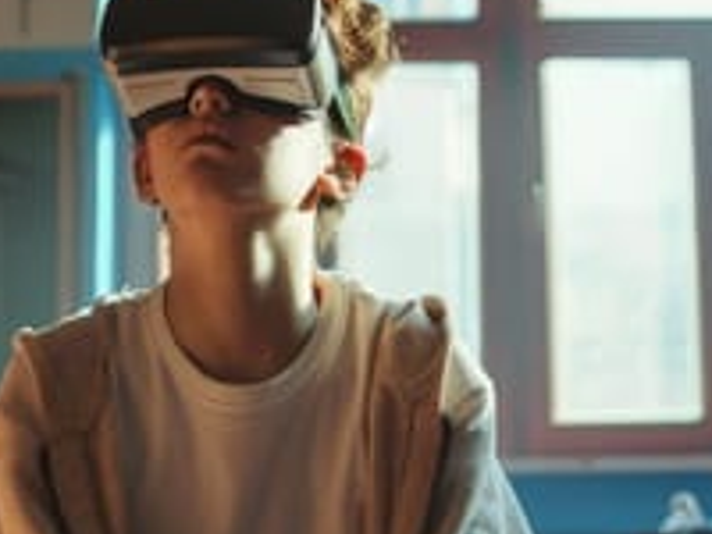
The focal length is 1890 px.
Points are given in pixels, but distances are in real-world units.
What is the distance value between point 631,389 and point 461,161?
637 millimetres

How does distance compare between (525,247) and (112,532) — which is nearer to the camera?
(112,532)

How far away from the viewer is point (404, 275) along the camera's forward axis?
13.9 ft

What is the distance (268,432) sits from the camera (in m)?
1.19

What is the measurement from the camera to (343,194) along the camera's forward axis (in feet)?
4.26

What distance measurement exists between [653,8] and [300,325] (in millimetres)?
3252

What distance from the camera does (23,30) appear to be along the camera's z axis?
4081mm

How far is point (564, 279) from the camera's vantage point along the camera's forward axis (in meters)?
4.24

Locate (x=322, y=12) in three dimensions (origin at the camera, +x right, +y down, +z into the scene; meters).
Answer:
(-0.02, -0.16, 1.18)

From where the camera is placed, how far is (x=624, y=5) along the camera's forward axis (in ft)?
14.3

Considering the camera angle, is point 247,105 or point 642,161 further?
point 642,161

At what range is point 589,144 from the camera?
4300mm

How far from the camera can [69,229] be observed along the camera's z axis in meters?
4.01

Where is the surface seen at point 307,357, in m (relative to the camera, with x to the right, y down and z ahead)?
(-0.03, 0.06, 1.22)

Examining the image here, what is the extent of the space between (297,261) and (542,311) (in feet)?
9.93

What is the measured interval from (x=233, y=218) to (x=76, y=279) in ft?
9.41

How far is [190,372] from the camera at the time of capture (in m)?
1.20

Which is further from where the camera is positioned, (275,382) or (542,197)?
(542,197)

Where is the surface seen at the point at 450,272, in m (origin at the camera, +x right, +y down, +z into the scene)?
(0.21, 0.01, 4.25)

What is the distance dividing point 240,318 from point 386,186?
3.09m

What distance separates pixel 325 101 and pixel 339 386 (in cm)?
18
